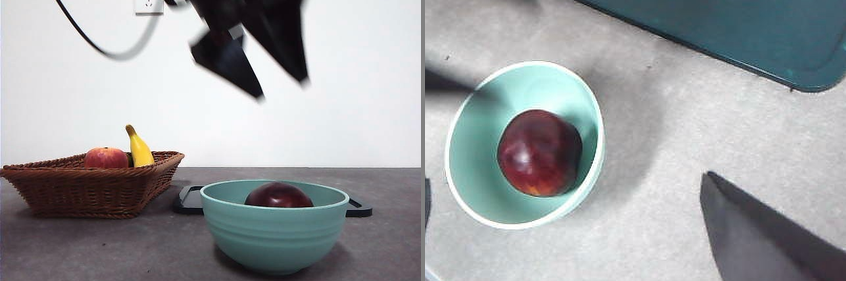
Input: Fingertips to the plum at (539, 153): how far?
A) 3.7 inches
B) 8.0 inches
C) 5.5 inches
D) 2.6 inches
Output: B) 8.0 inches
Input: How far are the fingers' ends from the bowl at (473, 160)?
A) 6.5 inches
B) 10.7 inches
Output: B) 10.7 inches
